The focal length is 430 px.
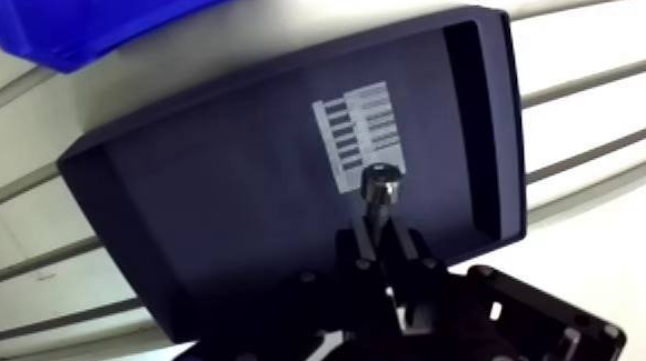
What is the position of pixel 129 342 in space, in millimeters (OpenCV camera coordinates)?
(-130, 109, 252)

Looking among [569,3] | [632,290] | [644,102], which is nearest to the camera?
[569,3]

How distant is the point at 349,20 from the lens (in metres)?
0.184

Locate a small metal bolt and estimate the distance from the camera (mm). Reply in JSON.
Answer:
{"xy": [380, 184], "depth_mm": 163}

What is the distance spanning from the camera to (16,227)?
208 mm

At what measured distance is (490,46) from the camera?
16.8 centimetres

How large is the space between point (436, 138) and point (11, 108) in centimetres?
22.2

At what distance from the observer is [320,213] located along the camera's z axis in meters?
0.221

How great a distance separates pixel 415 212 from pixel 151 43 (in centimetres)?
15.9

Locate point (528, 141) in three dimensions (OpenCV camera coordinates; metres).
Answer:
(0.119, -0.023, 0.225)

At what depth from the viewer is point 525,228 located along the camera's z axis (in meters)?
0.213

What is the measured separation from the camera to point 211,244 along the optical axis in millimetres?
223

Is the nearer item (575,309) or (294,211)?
(575,309)

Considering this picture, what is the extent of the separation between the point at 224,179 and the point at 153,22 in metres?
0.088

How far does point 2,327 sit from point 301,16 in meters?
0.304

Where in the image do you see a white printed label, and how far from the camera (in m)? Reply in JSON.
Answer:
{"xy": [357, 134], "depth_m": 0.204}

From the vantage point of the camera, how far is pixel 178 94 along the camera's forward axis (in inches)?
7.20

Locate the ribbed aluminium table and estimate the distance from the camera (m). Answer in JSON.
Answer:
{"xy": [610, 126], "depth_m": 0.227}

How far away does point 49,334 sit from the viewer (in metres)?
0.250

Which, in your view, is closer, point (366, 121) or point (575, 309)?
point (575, 309)

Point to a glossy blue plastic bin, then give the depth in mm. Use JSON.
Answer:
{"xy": [99, 16], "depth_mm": 153}
